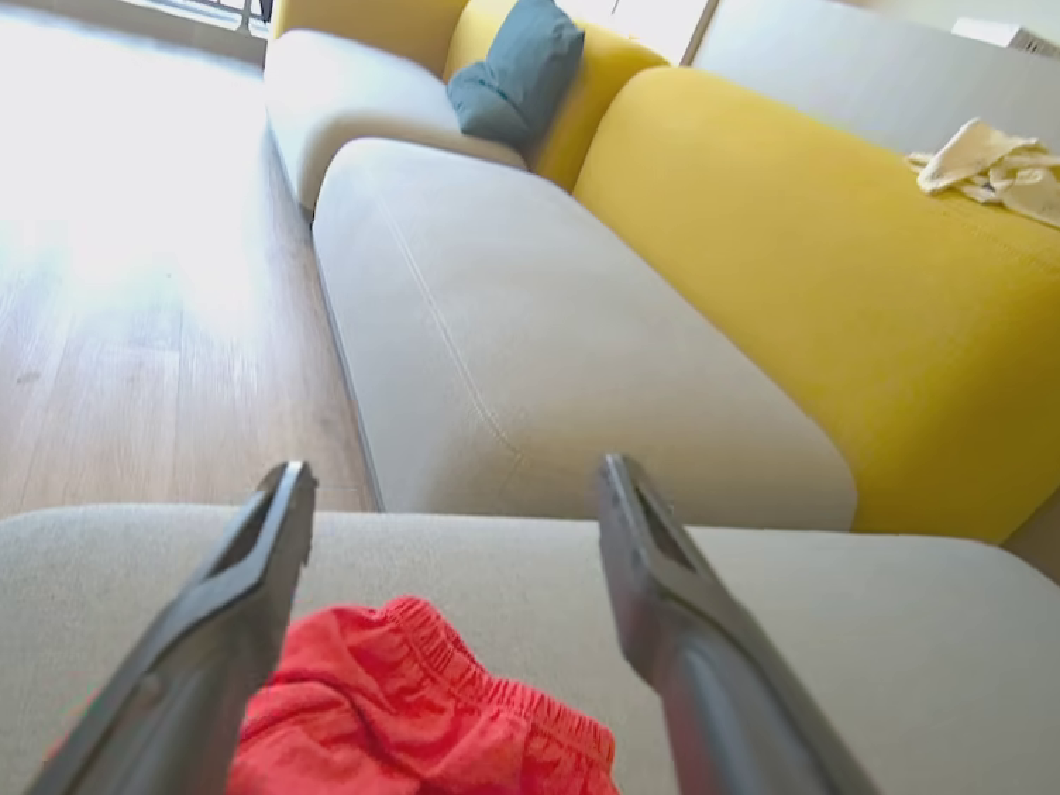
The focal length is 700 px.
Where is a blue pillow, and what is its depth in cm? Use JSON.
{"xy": [520, 71], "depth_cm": 165.5}
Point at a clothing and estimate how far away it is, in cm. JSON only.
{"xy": [420, 760], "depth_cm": 25.7}
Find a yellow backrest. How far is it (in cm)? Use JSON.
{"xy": [857, 268], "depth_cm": 90.3}
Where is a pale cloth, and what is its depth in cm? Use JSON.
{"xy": [1012, 176], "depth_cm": 84.1}
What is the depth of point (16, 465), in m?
0.914
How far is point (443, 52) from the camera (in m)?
2.434
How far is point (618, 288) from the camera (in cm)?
105.0
